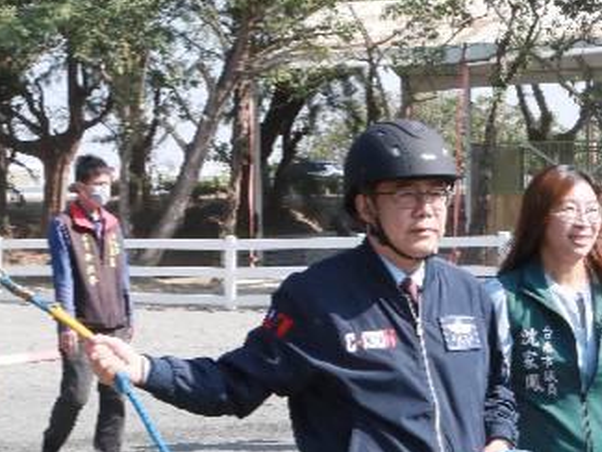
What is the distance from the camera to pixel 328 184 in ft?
122

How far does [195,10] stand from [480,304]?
2690 cm

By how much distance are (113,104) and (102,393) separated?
23.4 metres

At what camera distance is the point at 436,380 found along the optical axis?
11.8 feet

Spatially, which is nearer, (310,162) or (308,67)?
(308,67)

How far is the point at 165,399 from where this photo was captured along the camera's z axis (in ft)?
12.0

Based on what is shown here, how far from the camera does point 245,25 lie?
29.5m

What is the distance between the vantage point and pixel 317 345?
3571 mm

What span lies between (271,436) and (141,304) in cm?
1309

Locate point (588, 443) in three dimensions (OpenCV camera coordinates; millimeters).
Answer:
(770, 586, 4534)

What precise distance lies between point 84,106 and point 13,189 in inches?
178

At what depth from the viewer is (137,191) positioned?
36.0 metres

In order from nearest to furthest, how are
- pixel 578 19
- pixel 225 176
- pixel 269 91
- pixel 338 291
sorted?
pixel 338 291, pixel 578 19, pixel 269 91, pixel 225 176

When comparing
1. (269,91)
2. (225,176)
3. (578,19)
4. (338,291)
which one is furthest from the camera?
(225,176)

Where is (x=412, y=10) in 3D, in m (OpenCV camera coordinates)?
(1.82, -3.56, 28.14)

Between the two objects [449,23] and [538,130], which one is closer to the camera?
[449,23]

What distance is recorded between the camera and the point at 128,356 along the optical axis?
3.57 m

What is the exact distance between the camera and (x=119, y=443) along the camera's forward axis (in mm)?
9711

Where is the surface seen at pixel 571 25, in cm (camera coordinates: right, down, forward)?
(442, -328, 2815)

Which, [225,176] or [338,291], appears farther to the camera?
[225,176]

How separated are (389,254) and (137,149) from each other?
101ft

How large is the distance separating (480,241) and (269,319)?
64.5ft

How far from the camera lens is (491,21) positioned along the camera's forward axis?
97.2 ft
